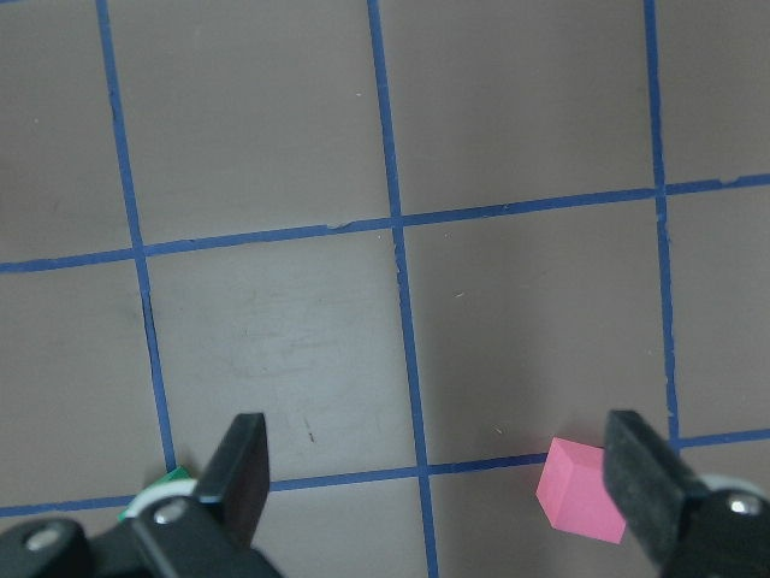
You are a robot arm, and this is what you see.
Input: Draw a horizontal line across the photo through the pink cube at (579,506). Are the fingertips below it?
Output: No
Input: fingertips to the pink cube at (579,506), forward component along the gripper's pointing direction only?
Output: About 27.8 centimeters
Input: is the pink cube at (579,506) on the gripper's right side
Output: Yes
